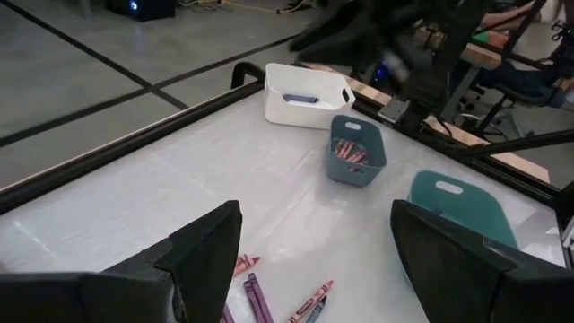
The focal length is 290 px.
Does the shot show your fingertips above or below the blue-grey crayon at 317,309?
above
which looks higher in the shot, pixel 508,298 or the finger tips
the finger tips
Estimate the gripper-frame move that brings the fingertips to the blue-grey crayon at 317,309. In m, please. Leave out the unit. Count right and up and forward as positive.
[0.025, -0.240, 0.182]
